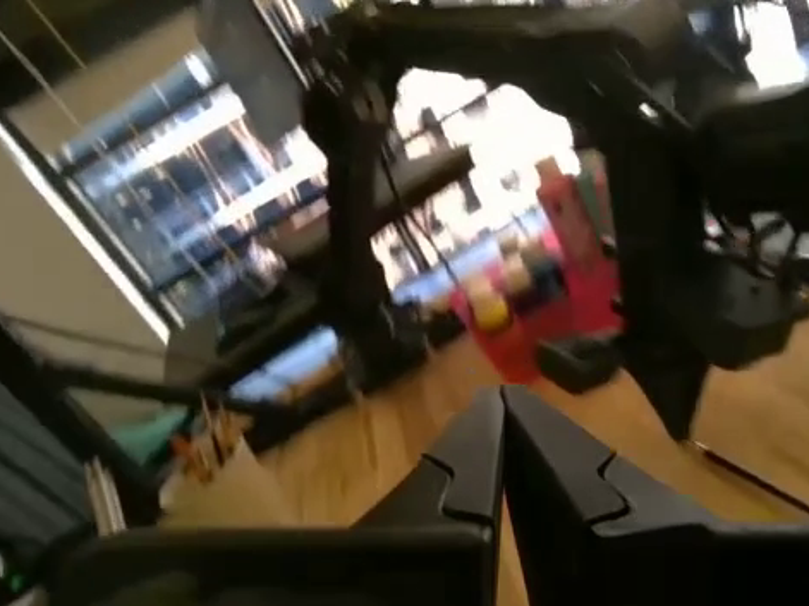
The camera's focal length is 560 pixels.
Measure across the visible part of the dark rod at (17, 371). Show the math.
Physical span ≈ 4.7 cm
Endpoints: (3, 385), (33, 357)
Span in the image = sqrt((33 - 3)^2 + (385 - 357)^2) = 41 px
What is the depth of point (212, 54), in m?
1.28
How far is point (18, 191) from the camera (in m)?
2.98
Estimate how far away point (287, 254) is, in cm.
115.4
